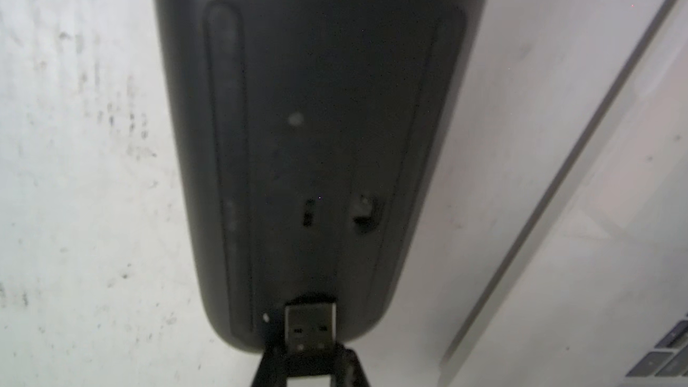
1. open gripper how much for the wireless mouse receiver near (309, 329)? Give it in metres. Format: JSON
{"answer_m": 0.013}
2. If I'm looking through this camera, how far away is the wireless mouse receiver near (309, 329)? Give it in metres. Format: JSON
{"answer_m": 0.086}
